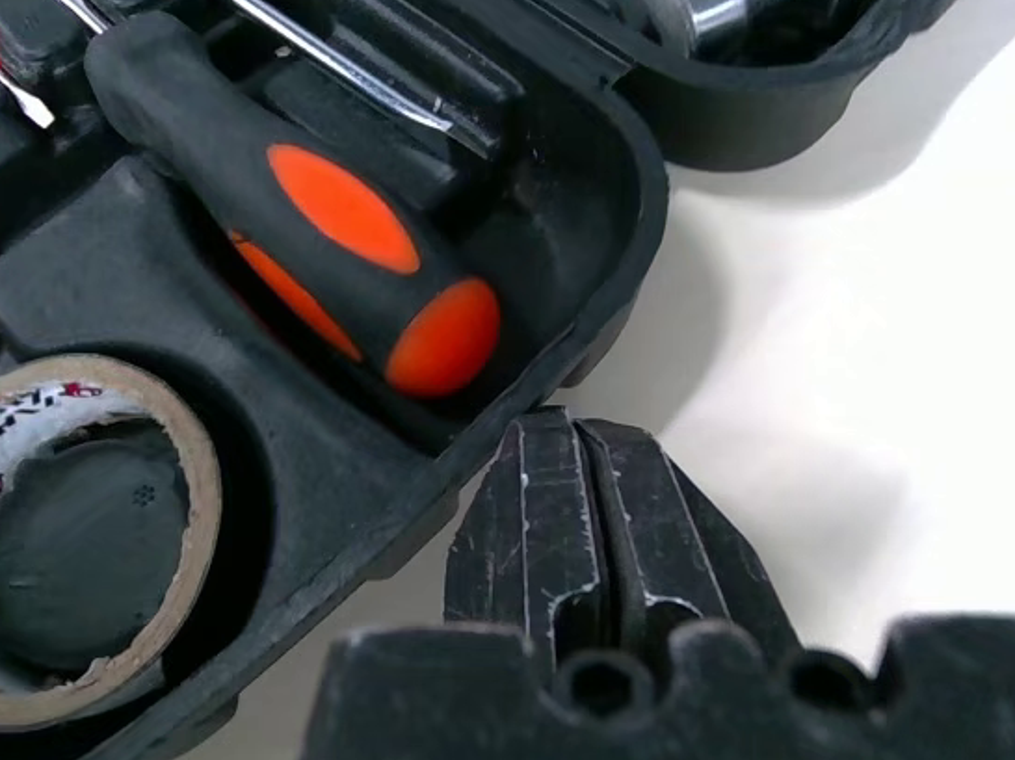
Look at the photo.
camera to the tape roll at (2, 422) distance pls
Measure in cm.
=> 12.8 cm, roughly.
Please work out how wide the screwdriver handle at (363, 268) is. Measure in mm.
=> My estimate is 22 mm.
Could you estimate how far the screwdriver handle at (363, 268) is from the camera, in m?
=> 0.120 m.
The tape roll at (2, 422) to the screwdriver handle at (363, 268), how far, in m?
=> My estimate is 0.070 m.
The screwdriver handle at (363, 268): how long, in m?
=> Maybe 0.094 m.
